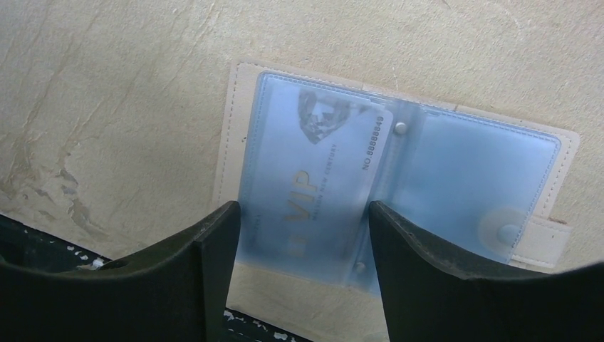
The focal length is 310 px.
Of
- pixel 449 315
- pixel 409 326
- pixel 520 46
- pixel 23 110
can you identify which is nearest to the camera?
pixel 449 315

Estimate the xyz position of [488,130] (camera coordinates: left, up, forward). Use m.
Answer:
(-0.083, 0.021, 0.141)

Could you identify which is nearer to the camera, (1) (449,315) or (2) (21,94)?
(1) (449,315)

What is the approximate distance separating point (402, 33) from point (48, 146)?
0.183m

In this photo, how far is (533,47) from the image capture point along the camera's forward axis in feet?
0.435

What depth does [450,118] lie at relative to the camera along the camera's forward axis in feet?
0.462

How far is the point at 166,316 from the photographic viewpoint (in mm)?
72

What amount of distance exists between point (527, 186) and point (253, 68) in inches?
5.52

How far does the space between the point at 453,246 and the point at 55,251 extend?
199mm

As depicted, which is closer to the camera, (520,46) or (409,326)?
(409,326)

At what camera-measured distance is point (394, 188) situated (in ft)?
0.486

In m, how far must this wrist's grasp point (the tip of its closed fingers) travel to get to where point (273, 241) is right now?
0.027

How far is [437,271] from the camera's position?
0.072 m

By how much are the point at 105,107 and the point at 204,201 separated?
0.218ft

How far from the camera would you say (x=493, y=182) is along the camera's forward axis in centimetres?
14.5

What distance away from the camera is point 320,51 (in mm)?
138

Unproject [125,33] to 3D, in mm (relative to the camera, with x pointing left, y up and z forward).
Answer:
(85, 66, 142)

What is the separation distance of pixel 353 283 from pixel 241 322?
0.068 m

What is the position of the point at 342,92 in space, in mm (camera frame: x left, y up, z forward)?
(-16, 38, 141)

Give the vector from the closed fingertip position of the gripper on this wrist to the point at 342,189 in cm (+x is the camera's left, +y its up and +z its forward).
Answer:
(-1.8, 0.9, 0.1)

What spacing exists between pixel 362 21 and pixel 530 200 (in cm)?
11.6

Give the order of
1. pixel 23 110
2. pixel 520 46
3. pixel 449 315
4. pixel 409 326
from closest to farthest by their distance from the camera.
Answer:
pixel 449 315
pixel 409 326
pixel 520 46
pixel 23 110

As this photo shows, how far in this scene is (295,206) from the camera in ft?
0.507

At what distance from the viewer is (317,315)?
0.171m

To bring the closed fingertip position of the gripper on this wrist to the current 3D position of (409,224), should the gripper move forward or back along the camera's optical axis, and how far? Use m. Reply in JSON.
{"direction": "back", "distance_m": 0.039}

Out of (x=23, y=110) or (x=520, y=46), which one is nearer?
(x=520, y=46)

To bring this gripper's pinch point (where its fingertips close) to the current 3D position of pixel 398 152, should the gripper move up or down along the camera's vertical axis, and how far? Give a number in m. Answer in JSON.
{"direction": "up", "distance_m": 0.026}
